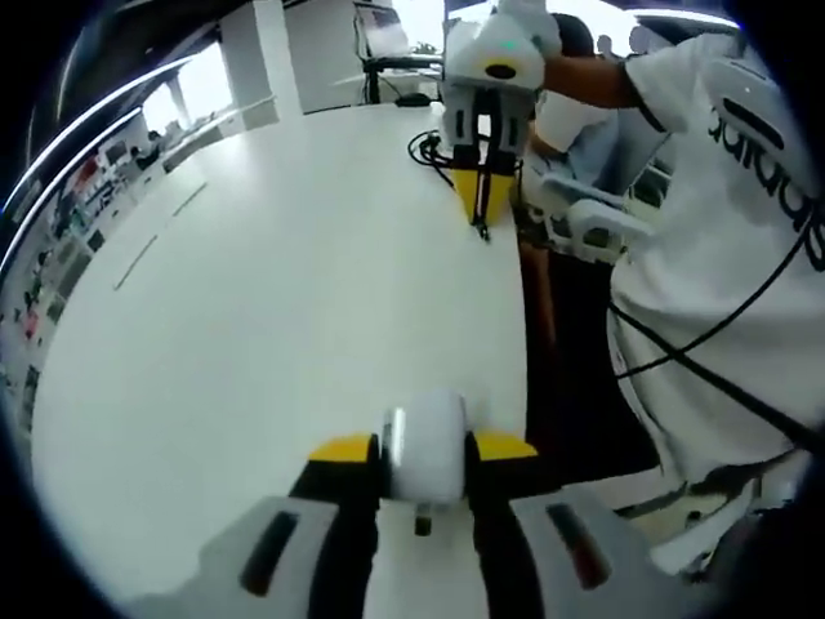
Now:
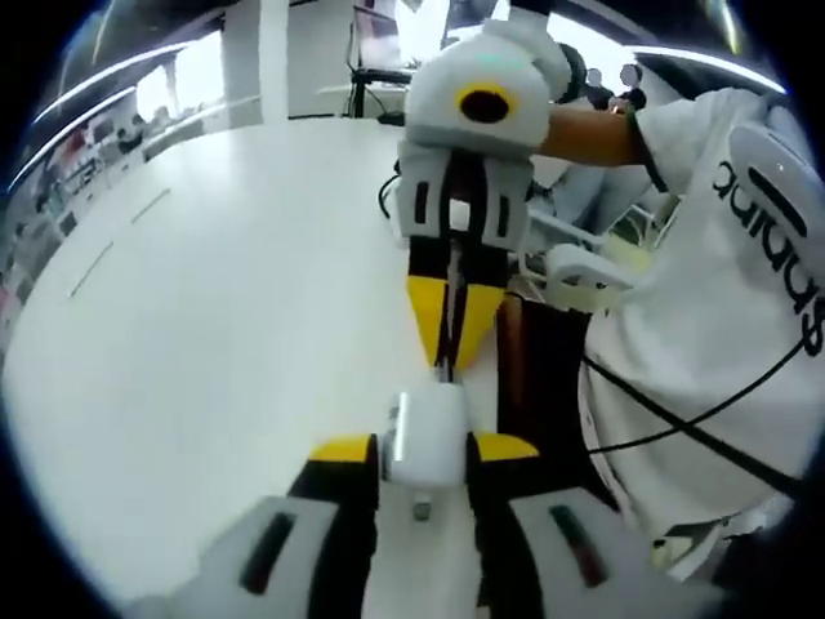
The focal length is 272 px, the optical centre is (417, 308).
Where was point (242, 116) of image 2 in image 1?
[257, 118]
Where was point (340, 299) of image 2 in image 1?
[382, 245]
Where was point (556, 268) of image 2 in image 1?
[577, 222]
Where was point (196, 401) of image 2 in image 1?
[254, 341]
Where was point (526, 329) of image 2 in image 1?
[555, 279]
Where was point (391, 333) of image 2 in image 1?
[428, 266]
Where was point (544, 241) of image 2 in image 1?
[567, 204]
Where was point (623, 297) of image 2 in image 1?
[643, 243]
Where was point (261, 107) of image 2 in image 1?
[274, 107]
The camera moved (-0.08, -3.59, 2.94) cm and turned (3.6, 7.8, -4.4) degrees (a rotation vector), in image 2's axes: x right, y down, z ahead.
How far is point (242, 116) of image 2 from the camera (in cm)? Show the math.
Same point in image 1: (257, 118)
Lens distortion: too large to triangulate
Estimated depth ≈ 241.1 cm
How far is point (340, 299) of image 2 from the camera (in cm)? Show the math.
Same point in image 1: (382, 245)
Lens distortion: small
Corrected for the turn = (382, 245) rotated by (-3.6, -7.8, 4.4) degrees = (349, 257)
Parallax in y = 257 − 299 = -42 px
Pixels from centre = 257 − 308 = -51 px
Depth = (focal length × move down − pixels from centre × move ahead) ÷ parallax = (272 × (-3.59) − (-51) × 2.94) ÷ (-42) = (-976.48 − (-149.94)) ÷ (-42) = -826.54 ÷ (-42) = 19.7 cm
